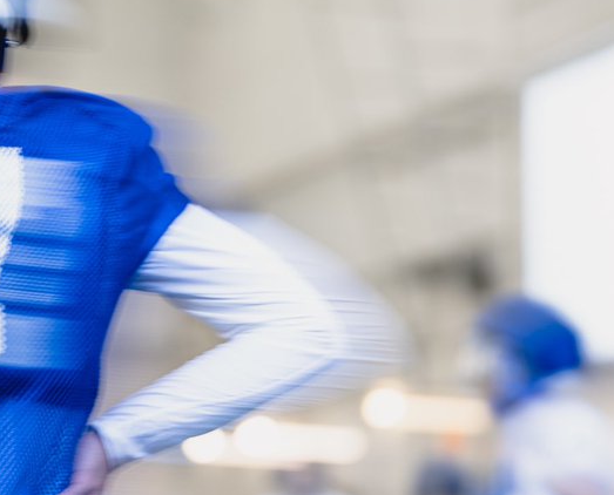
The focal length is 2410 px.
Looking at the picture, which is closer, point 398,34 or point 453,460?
point 453,460

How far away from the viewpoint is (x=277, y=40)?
1147 inches

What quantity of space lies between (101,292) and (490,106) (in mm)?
21886

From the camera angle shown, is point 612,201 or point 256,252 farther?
point 612,201

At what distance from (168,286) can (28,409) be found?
0.24 metres

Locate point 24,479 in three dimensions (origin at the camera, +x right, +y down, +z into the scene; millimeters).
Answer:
(-268, 220, 2278)

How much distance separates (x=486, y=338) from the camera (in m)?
6.54

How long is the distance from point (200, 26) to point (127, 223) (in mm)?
29552

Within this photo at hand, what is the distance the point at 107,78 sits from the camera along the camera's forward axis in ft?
102

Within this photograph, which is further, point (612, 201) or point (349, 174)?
point (349, 174)

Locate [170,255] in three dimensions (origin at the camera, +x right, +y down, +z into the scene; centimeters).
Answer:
(-14, 1, 243)

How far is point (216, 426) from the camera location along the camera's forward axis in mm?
2536

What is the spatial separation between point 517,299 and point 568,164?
1555 centimetres

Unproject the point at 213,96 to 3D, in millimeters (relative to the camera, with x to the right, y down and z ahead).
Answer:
(-1232, -1982, 31624)

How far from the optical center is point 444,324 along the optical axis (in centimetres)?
2542

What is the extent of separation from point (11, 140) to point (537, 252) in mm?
20345

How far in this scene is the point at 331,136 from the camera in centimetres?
2787

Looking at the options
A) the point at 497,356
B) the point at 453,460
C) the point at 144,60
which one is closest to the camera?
the point at 497,356

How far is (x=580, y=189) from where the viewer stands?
21.9 meters

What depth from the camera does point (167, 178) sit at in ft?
8.01

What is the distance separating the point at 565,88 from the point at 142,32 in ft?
34.6

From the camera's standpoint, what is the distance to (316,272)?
100 inches

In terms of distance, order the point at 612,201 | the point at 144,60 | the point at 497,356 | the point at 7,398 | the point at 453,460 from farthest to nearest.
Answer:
1. the point at 144,60
2. the point at 612,201
3. the point at 453,460
4. the point at 497,356
5. the point at 7,398
